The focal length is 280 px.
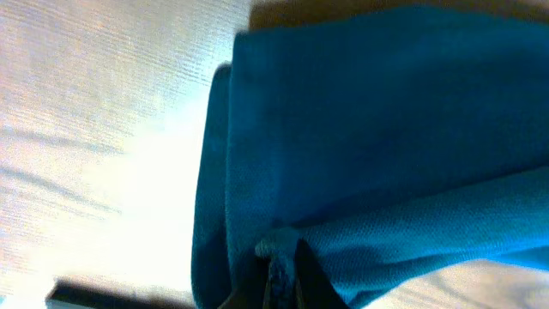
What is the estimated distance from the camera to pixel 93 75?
176 millimetres

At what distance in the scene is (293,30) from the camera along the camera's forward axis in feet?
0.488

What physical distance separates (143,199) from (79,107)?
84 mm

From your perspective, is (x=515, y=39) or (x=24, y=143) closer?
(x=515, y=39)

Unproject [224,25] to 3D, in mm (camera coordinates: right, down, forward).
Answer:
(-29, -73, 156)

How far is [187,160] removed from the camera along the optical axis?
20.6cm

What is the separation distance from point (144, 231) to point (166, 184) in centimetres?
6.4

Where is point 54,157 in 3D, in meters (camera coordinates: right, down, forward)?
(-0.173, 0.002, 0.214)

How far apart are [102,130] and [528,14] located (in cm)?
26.6

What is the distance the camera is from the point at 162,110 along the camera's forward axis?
0.610 feet

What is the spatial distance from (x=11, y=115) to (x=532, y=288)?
1.483 ft

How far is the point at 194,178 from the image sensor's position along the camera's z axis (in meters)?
0.214

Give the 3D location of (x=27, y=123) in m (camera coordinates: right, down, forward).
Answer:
(-0.180, -0.023, 0.199)

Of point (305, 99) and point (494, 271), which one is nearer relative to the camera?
point (305, 99)

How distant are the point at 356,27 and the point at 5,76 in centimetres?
22.3

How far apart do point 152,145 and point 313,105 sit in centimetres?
12.9

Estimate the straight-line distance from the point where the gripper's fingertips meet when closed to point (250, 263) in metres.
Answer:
0.017

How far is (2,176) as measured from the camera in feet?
0.750

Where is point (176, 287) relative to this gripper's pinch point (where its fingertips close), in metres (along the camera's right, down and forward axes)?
(-0.106, 0.108, 0.200)

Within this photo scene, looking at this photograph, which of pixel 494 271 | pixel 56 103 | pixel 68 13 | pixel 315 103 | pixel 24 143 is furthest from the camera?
pixel 494 271

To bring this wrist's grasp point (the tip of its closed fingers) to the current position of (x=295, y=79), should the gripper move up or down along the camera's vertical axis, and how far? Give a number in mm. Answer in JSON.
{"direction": "up", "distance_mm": 71}

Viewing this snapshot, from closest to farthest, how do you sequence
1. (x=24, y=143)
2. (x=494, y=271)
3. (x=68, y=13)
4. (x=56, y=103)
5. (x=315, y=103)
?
(x=315, y=103), (x=68, y=13), (x=56, y=103), (x=24, y=143), (x=494, y=271)

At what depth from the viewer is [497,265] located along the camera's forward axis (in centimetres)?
24.0

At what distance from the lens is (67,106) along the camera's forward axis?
190 millimetres

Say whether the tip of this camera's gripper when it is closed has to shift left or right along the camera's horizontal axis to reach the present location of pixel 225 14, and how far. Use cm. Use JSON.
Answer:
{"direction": "left", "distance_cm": 2.7}

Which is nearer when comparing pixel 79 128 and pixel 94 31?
pixel 94 31

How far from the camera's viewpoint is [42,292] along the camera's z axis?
1.051 ft
